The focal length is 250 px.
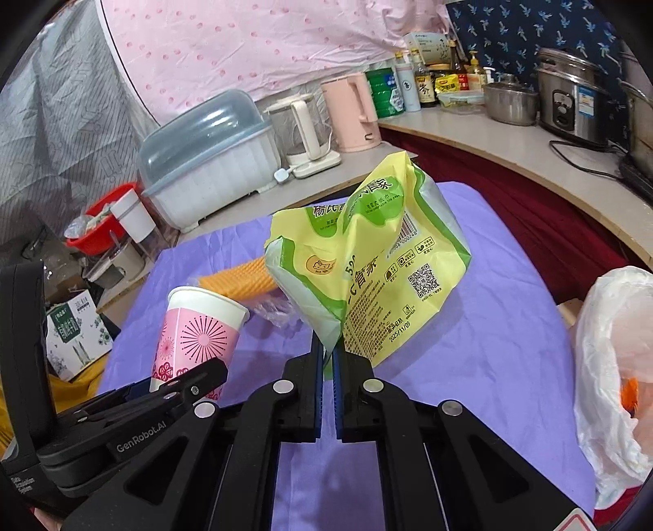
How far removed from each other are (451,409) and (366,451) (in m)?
0.142

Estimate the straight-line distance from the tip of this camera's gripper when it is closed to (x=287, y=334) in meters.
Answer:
0.150

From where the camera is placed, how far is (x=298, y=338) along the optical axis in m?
0.263

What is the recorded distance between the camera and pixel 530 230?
429 mm

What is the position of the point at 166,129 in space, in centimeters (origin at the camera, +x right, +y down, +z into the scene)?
(-44.7, -40.1, 50.9)

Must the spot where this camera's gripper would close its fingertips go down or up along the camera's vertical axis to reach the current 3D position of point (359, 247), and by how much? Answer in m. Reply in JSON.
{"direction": "up", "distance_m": 0.050}

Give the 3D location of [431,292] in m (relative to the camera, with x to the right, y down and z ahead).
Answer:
(0.060, 0.011, 0.140)

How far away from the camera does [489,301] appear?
0.746 feet

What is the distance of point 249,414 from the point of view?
0.064 meters

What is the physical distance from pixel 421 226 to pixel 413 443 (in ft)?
0.392

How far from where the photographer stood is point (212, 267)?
0.401 meters

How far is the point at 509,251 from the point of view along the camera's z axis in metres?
0.261

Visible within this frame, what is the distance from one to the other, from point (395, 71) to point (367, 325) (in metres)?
0.919

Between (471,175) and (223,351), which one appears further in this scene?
(471,175)

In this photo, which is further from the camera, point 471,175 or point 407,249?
point 471,175

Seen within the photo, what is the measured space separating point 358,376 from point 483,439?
0.167 ft

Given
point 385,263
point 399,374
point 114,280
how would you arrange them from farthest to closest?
point 114,280 → point 399,374 → point 385,263

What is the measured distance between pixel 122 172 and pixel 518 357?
42.41 inches

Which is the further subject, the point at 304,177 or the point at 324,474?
the point at 304,177

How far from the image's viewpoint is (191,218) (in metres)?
0.623

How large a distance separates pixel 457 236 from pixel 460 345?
12.0cm

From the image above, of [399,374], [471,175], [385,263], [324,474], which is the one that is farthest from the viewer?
[471,175]

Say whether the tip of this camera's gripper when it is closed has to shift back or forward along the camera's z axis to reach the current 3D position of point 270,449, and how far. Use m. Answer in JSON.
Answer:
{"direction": "back", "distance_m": 0.076}

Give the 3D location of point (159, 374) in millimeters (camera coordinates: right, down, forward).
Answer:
(-115, 68, 135)

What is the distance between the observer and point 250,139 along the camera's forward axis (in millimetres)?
544

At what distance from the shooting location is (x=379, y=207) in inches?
5.16

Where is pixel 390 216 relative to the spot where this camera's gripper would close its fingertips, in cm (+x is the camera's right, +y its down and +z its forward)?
(3.2, -6.8, 0.2)
